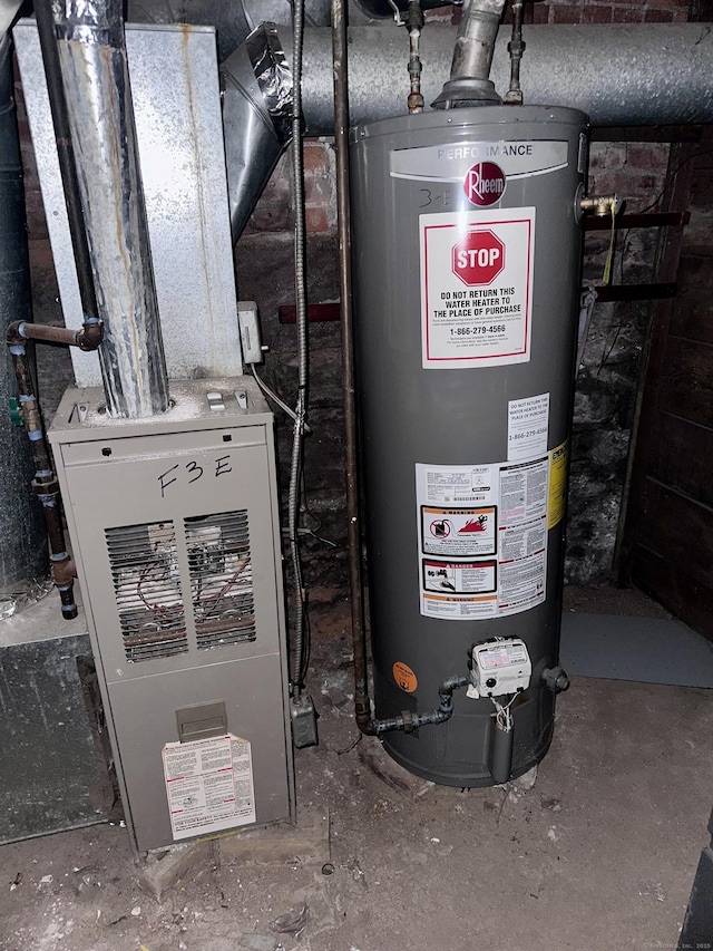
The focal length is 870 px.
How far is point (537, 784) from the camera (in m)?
2.022
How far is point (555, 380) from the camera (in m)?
1.705
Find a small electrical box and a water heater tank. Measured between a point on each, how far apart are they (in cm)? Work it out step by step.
Small electrical box: at (500, 668), depth ≈ 176.1 cm
Water heater tank: at (468, 418), depth ≈ 166.0 cm
Offset in the image plane ≈ 50.6 cm
Depth offset = 176.1 − 166.0 = 10.1 cm
Distance = √(offset in the image plane² + depth offset²) = √(50.6² + 10.1²) = 51.6 cm
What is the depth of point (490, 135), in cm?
150.0
